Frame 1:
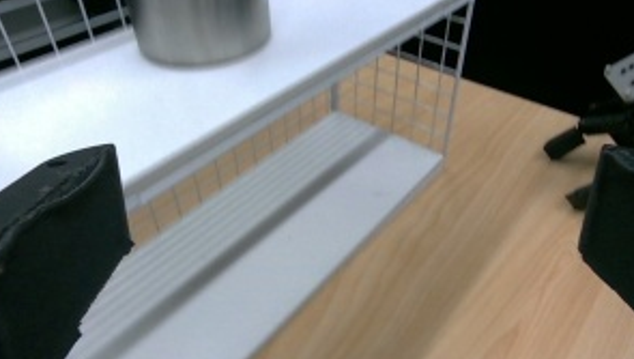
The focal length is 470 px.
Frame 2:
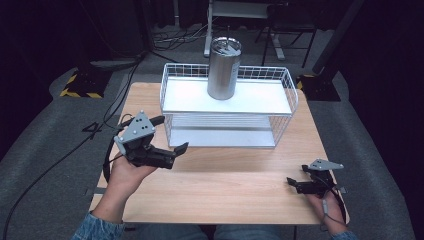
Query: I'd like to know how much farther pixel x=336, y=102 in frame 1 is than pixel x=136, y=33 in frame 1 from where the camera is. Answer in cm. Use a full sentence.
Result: The depth of pixel x=336, y=102 in frame 1 minus the depth of pixel x=136, y=33 in frame 1 comes out to 31.8 cm.
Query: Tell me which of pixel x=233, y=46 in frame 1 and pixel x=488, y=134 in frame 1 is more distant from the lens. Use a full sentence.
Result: Of pixel x=233, y=46 in frame 1 and pixel x=488, y=134 in frame 1, the more distant from the viewpoint is pixel x=488, y=134 in frame 1.
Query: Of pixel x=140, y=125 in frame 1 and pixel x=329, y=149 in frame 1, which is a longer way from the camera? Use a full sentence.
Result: Looking at pixel x=140, y=125 in frame 1 and pixel x=329, y=149 in frame 1, the one further back is pixel x=329, y=149 in frame 1.
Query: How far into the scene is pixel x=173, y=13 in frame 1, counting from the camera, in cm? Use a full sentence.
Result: Seen from the camera, pixel x=173, y=13 in frame 1 lies at a depth of 25.4 cm.
